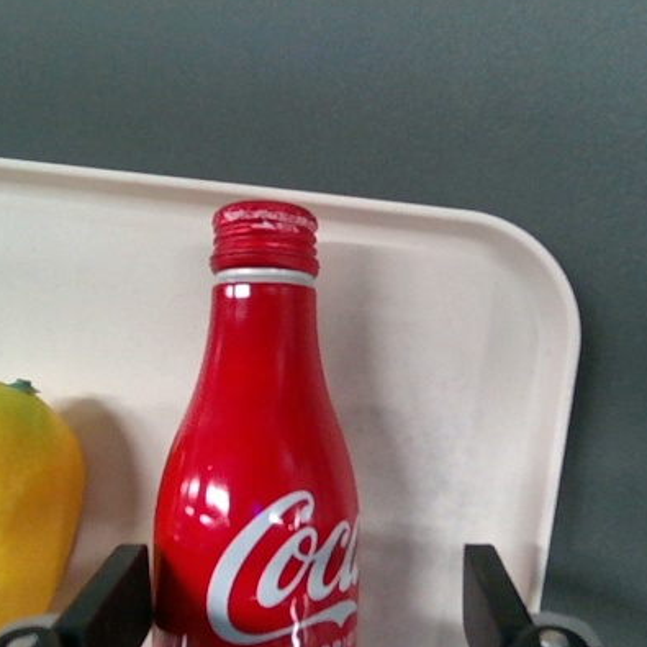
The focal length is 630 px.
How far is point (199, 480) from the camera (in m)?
0.138
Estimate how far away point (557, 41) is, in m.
0.195
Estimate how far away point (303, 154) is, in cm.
20.4
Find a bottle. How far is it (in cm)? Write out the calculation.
Pixel: (266, 495)
Edges: (164, 470), (352, 470)
Span in the image = 352 - 164 = 188 px
True span ≈ 4.4 cm
Depth = focal length × true span / span in the image = 630 × 4.4 / 188 = 14.7 cm
